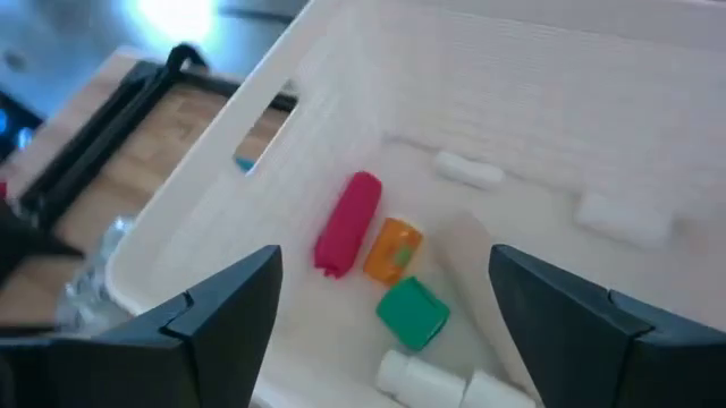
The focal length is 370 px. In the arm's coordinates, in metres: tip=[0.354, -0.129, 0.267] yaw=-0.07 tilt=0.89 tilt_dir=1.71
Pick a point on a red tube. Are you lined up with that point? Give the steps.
Red tube: pixel (348, 221)
Where the gripper would land if lowered straight down: (444, 361)
Offset right in the image ≈ -0.084 m
Offset up in the image ≈ 0.134 m
Image right, in the arm's axes = (cos(yaw), sin(yaw)) = (cos(-0.07), sin(-0.07)) = (0.998, -0.070)
Image up, in the arm's axes = (-sin(yaw), cos(yaw)) = (0.070, 0.998)
Move = offset right × image right + offset up × image up = -0.084 × (0.998, -0.070) + 0.134 × (0.070, 0.998) = (-0.074, 0.140) m
Target = tip + move = (0.354, -0.129) + (-0.074, 0.140) = (0.280, 0.011) m
Length of the move = √((-0.074)² + 0.140²) = 0.158 m
Lined up (within 0.02 m)? 0.158 ≥ 0.02, so no
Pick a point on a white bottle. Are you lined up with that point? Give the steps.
White bottle: pixel (424, 387)
Where the gripper would land if lowered straight down: (444, 361)
Offset right in the image ≈ -0.018 m
Offset up in the image ≈ -0.021 m
Image right, in the arm's axes = (cos(yaw), sin(yaw)) = (cos(-0.07), sin(-0.07)) = (0.998, -0.070)
Image up, in the arm's axes = (-sin(yaw), cos(yaw)) = (0.070, 0.998)
Move = offset right × image right + offset up × image up = -0.018 × (0.998, -0.070) + (-0.021) × (0.070, 0.998) = (-0.019, -0.020) m
Target = tip + move = (0.354, -0.129) + (-0.019, -0.020) = (0.335, -0.149) m
Length of the move = √((-0.019)² + (-0.020)²) = 0.028 m
Lined up (within 0.02 m)? 0.028 ≥ 0.02, so no
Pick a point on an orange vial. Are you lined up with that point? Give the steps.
Orange vial: pixel (399, 238)
Where the gripper would land if lowered straight down: (444, 361)
Offset right in the image ≈ -0.033 m
Offset up in the image ≈ 0.117 m
Image right, in the arm's axes = (cos(yaw), sin(yaw)) = (cos(-0.07), sin(-0.07)) = (0.998, -0.070)
Image up, in the arm's axes = (-sin(yaw), cos(yaw)) = (0.070, 0.998)
Move = offset right × image right + offset up × image up = -0.033 × (0.998, -0.070) + 0.117 × (0.070, 0.998) = (-0.025, 0.119) m
Target = tip + move = (0.354, -0.129) + (-0.025, 0.119) = (0.329, -0.010) m
Length of the move = √((-0.025)² + 0.119²) = 0.122 m
Lined up (within 0.02 m)? 0.122 ≥ 0.02, so no
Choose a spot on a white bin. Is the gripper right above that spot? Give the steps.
White bin: pixel (565, 90)
Where the gripper would land if lowered straight down: (444, 361)
Offset right in the image ≈ 0.119 m
Offset up in the image ≈ 0.185 m
Image right, in the arm's axes = (cos(yaw), sin(yaw)) = (cos(-0.07), sin(-0.07)) = (0.998, -0.070)
Image up, in the arm's axes = (-sin(yaw), cos(yaw)) = (0.070, 0.998)
Move = offset right × image right + offset up × image up = 0.119 × (0.998, -0.070) + 0.185 × (0.070, 0.998) = (0.132, 0.176) m
Target = tip + move = (0.354, -0.129) + (0.132, 0.176) = (0.486, 0.047) m
Length of the move = √(0.132² + 0.176²) = 0.220 m
Lined up (within 0.02 m)? 0.220 ≥ 0.02, so no
